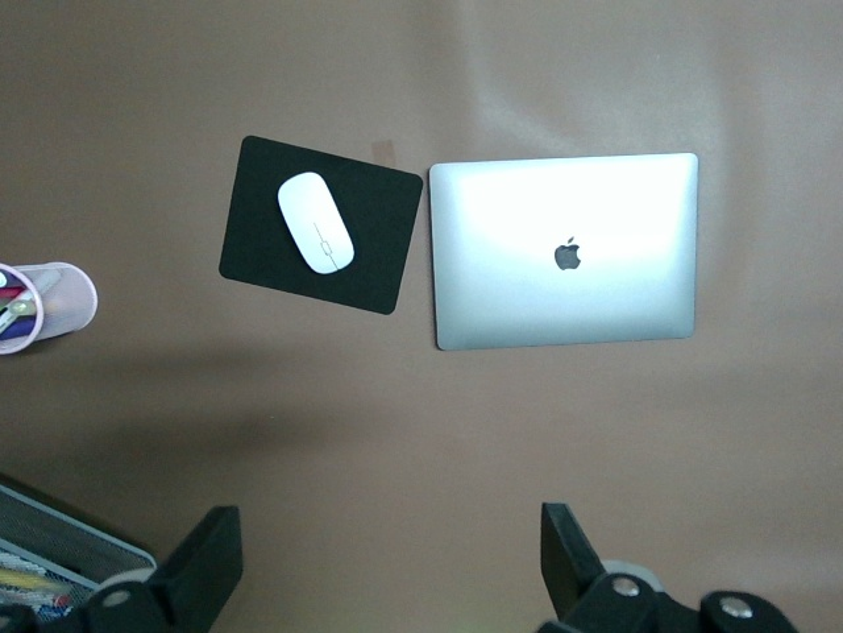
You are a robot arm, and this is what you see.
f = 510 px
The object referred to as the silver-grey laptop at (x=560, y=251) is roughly 30 centimeters long.
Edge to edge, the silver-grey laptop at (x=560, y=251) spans 21 centimeters.
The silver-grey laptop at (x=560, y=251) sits 58 centimeters from the camera.
